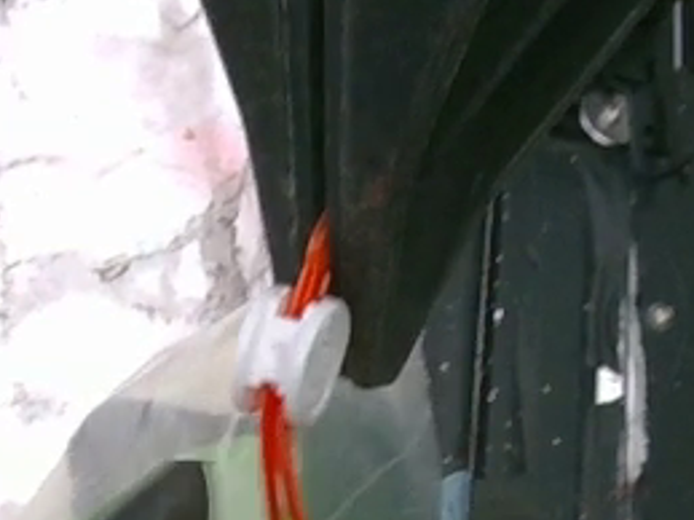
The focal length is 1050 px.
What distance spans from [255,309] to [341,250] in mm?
12

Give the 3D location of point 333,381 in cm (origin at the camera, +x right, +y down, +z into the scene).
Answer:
(-0.2, 1.5, 12.8)

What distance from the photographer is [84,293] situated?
392mm

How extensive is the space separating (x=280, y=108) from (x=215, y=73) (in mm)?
346

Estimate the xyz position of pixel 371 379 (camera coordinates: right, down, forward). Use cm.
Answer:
(0.3, 1.6, 13.8)

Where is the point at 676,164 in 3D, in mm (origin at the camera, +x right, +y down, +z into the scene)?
(152, -43, 488)

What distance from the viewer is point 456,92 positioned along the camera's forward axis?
11.8 cm

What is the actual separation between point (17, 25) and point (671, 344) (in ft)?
0.99

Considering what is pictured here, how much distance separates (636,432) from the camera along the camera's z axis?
0.43m

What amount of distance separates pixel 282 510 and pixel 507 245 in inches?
13.25

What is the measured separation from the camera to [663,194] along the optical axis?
48.4 centimetres

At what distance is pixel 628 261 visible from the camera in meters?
0.46

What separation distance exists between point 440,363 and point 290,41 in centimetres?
32.2

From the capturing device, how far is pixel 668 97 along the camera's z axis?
0.51 m

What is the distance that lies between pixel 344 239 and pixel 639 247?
37.0 centimetres

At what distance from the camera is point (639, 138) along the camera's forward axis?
0.49 meters

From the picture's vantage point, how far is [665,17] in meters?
0.52

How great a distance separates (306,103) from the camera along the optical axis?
4.42 inches
